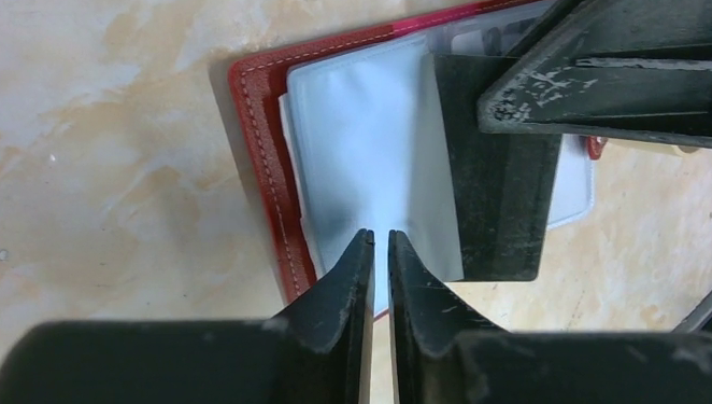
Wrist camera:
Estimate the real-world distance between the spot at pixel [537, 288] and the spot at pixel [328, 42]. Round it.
17 centimetres
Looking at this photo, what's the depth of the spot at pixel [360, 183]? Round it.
15 centimetres
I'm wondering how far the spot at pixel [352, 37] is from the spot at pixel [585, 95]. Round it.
7 centimetres
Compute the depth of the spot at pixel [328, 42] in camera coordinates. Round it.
14 centimetres
